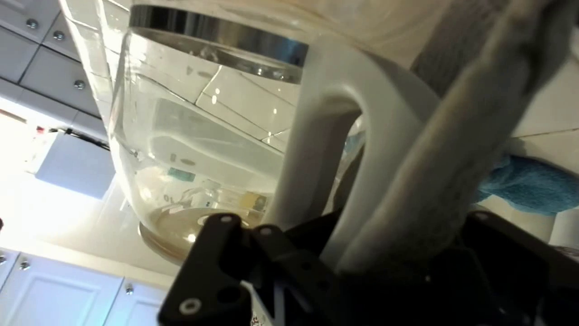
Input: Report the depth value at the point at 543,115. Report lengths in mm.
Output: 234
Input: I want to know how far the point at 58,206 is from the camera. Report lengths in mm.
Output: 1563
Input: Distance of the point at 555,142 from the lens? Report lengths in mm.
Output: 260
